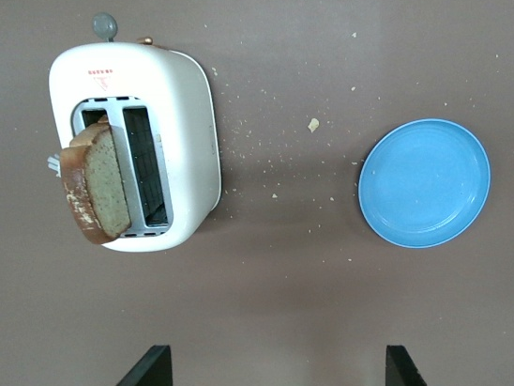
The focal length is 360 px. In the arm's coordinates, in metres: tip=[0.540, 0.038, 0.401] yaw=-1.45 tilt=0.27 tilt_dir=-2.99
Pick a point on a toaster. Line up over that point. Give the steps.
Toaster: pixel (151, 89)
Going straight down, the gripper lands at: (293, 161)
Offset right in the image ≈ -0.137 m
Offset up in the image ≈ 0.109 m
Image right, in the arm's axes = (cos(yaw), sin(yaw)) = (cos(-1.45), sin(-1.45)) = (0.121, -0.993)
Image up, in the arm's axes = (-sin(yaw), cos(yaw)) = (0.993, 0.121)
Move = offset right · image right + offset up · image up = -0.137 · (0.121, -0.993) + 0.109 · (0.993, 0.121) = (0.092, 0.149) m
Goal = tip + move = (0.540, 0.038) + (0.092, 0.149) = (0.632, 0.187) m
Distance to move = √(0.092² + 0.149²) = 0.175 m
Lined up before the move (within 0.02 m)? 0.175 ≥ 0.02, so no
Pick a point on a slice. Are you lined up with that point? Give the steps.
Slice: pixel (90, 173)
Going straight down, the gripper lands at: (293, 161)
Offset right in the image ≈ -0.180 m
Offset up in the image ≈ 0.040 m (measured parallel to the ground, though from here the point appears below the landing spot)
Image right, in the arm's axes = (cos(yaw), sin(yaw)) = (cos(-1.45), sin(-1.45)) = (0.121, -0.993)
Image up, in the arm's axes = (-sin(yaw), cos(yaw)) = (0.993, 0.121)
Move = offset right · image right + offset up · image up = -0.180 · (0.121, -0.993) + 0.040 · (0.993, 0.121) = (0.018, 0.184) m
Goal = tip + move = (0.540, 0.038) + (0.018, 0.184) = (0.558, 0.222) m
Distance to move = √(0.018² + 0.184²) = 0.185 m
Lined up (within 0.02 m)? 0.185 ≥ 0.02, so no
